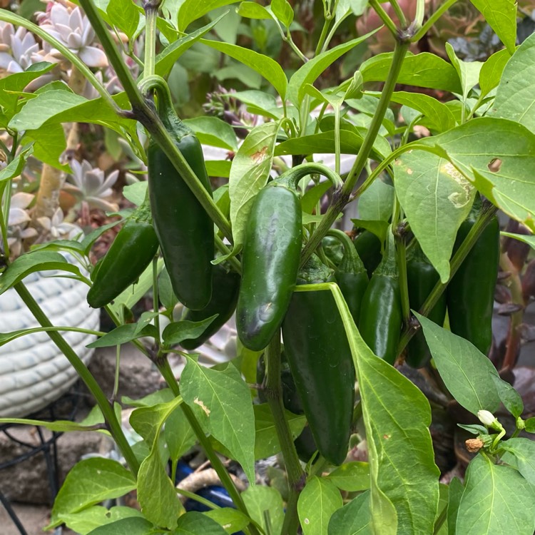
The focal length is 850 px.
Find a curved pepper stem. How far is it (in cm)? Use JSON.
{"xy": [306, 170], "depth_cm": 34.7}
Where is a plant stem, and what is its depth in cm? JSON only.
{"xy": [361, 154], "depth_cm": 33.0}
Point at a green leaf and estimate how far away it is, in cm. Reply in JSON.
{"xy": [250, 175], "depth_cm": 34.1}
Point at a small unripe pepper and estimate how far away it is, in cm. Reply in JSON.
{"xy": [182, 211], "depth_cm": 34.4}
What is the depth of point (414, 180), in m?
0.318
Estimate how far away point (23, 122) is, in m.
0.299
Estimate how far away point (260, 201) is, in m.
0.331
